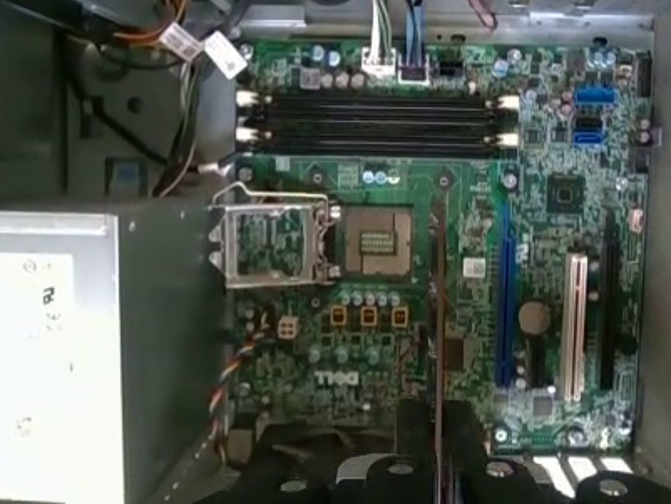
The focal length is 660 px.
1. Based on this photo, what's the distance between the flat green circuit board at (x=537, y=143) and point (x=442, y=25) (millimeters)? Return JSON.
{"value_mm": 90}
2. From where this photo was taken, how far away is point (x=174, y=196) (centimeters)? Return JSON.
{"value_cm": 39.1}
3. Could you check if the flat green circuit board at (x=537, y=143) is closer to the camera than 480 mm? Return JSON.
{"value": true}
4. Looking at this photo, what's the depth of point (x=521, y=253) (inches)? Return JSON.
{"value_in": 15.2}
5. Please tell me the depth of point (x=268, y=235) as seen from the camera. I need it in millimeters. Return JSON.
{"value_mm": 399}
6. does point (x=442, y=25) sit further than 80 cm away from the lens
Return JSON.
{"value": false}
